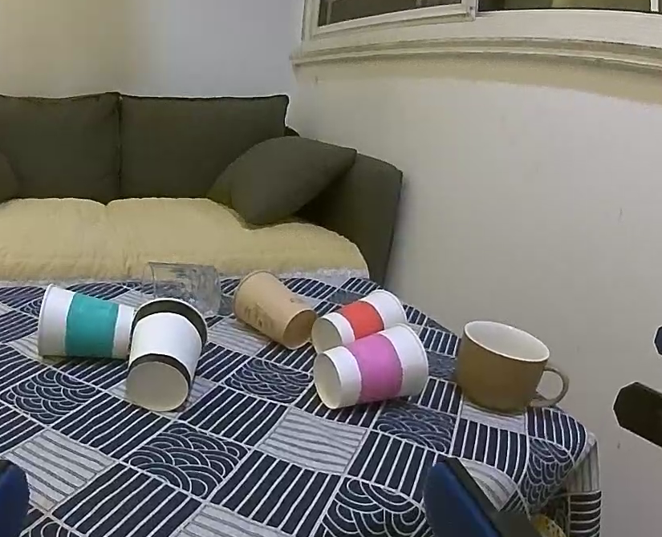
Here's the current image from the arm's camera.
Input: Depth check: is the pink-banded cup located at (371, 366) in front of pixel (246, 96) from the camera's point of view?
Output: Yep
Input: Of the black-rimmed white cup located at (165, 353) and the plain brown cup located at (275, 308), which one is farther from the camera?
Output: The plain brown cup
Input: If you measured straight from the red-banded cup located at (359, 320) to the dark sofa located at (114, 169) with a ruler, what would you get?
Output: 1.147 m
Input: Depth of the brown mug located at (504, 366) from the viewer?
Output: 0.475 m
